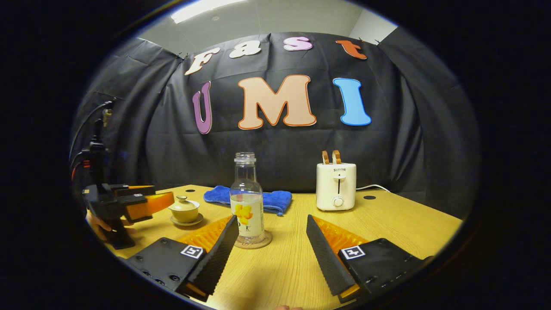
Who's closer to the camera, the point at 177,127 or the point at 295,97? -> the point at 295,97
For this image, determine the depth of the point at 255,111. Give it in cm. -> approx. 70 cm
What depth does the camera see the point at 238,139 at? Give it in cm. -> approx. 74 cm
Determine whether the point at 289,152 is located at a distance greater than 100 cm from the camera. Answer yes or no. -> no
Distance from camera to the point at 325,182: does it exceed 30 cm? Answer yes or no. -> yes
